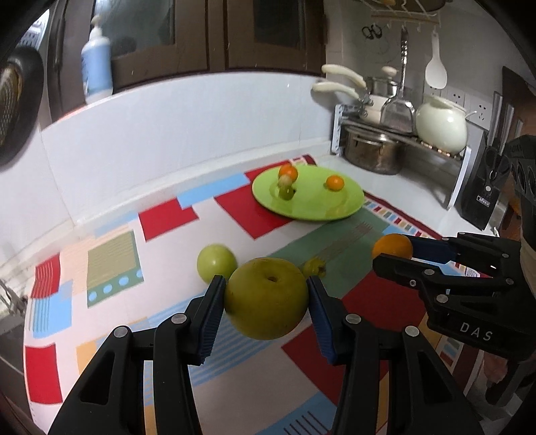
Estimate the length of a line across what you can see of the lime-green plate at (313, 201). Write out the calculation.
Actual size ≈ 21.8 cm
Edges: (251, 188), (364, 197)
Size in pixels = √((364 - 251)² + (197 - 188)²) = 113 px
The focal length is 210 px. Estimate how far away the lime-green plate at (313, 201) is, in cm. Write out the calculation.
Distance from the camera = focal length · actual size / size in pixels = 210 · 21.8 / 113 = 40.5 cm
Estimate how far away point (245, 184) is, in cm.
42.9
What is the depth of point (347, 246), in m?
0.286
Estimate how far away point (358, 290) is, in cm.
22.5
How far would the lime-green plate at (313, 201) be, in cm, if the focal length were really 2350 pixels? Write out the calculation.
Distance from the camera = focal length · actual size / size in pixels = 2350 · 21.8 / 113 = 453.4 cm
